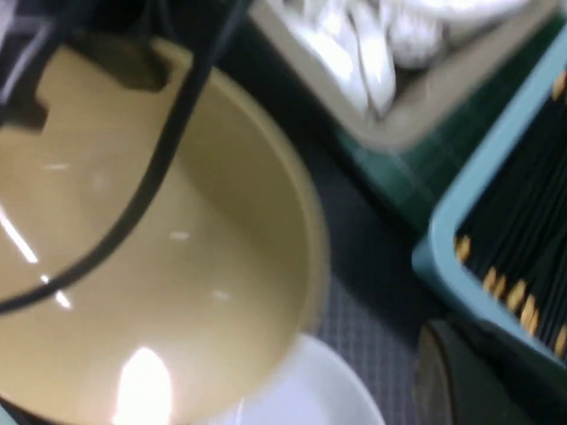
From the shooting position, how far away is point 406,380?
419mm

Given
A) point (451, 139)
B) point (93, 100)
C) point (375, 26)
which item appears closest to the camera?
point (93, 100)

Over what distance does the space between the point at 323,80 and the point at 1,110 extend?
215 millimetres

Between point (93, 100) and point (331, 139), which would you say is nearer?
point (93, 100)

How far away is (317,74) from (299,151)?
92 millimetres

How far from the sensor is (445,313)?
1.415ft

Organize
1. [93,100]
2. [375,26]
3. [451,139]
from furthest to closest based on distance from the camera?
[451,139] → [375,26] → [93,100]

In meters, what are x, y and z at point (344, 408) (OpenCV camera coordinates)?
(0.043, 0.141, 0.385)

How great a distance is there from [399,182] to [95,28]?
0.302m

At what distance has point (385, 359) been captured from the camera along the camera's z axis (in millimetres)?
417

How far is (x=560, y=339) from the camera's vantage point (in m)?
0.419

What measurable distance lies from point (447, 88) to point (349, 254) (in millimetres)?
141

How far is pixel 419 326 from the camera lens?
0.426 m

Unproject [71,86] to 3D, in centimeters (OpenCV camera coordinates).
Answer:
(-9.7, -5.8, 24.3)

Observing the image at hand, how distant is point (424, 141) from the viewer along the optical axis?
0.449m

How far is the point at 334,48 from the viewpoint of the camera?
35.2 centimetres

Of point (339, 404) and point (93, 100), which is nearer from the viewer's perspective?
point (93, 100)

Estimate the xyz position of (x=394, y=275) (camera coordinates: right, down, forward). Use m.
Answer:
(0.088, 0.050, 0.427)

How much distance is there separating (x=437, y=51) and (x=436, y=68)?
0.014 metres

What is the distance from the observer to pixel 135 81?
0.724 ft

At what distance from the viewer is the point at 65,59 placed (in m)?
0.231

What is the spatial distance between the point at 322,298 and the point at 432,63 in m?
0.202
